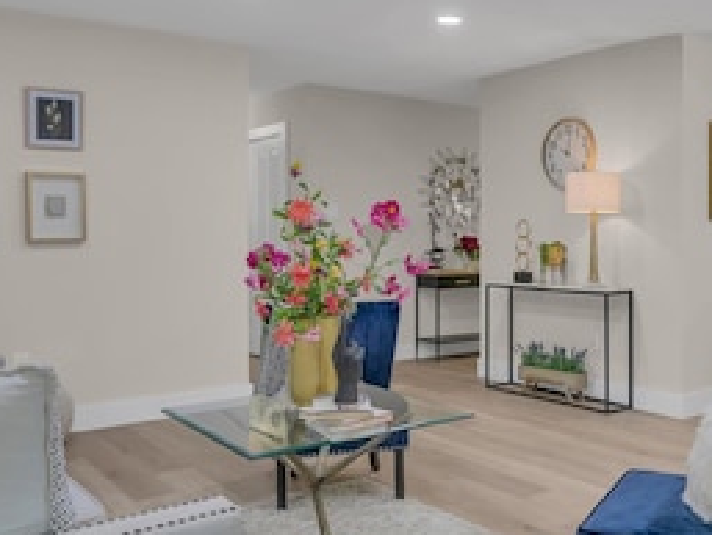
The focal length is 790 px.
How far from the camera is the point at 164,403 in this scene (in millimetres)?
5212

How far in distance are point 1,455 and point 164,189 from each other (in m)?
4.04

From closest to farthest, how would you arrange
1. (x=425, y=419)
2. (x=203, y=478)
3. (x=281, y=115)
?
(x=425, y=419)
(x=203, y=478)
(x=281, y=115)

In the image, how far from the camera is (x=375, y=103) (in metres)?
7.30

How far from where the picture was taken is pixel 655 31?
4.54 meters

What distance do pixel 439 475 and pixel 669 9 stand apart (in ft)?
9.01

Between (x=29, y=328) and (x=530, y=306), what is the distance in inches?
124

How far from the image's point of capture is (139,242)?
5.18 meters

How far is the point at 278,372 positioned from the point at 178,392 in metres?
2.57

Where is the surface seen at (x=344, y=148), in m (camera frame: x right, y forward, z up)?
(-0.04, 7.18, 1.07)

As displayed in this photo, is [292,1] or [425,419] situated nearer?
[425,419]

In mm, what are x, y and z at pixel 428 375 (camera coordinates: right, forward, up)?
(633, 6537, -871)

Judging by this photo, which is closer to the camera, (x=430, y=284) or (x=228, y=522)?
(x=228, y=522)

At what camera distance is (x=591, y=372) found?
523cm

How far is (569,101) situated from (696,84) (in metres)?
0.96

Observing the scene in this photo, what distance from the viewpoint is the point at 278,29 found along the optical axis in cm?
493

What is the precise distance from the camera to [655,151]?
4761mm

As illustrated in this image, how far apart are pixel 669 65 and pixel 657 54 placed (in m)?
0.12

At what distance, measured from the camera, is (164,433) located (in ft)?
16.0

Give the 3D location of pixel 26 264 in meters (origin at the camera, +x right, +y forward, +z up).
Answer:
(-1.76, 4.89, 0.03)

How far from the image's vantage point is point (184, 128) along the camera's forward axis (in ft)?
17.3

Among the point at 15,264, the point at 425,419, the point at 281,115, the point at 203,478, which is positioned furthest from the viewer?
the point at 281,115

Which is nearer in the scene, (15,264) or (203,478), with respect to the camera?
(203,478)
